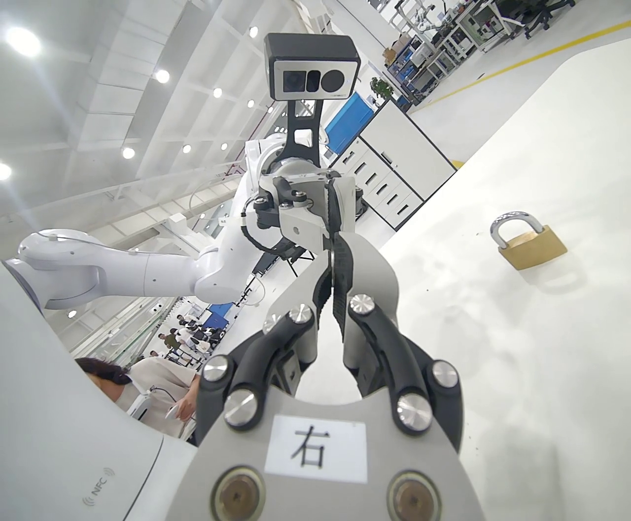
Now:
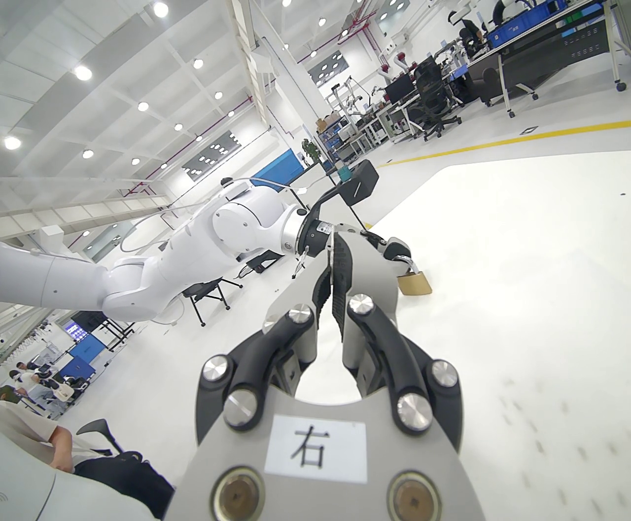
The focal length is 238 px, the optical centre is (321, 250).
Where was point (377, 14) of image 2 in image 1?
out of view
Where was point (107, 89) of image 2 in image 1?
[185, 84]
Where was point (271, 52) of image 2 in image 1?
out of view
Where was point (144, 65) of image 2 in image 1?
[208, 51]
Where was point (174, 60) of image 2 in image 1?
[232, 36]
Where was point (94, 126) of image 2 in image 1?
[183, 123]
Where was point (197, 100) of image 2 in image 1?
[262, 70]
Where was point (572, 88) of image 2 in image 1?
out of view
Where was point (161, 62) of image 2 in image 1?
[222, 42]
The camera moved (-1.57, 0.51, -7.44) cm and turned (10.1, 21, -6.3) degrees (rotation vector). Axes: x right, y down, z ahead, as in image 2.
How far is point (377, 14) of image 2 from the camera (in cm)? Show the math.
Same point in image 1: out of view, so can't triangulate
Estimated depth ≈ 527.7 cm
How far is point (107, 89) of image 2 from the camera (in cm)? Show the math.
Same point in image 1: (185, 84)
Lens distortion: too large to triangulate
Estimated depth ≈ 296.6 cm
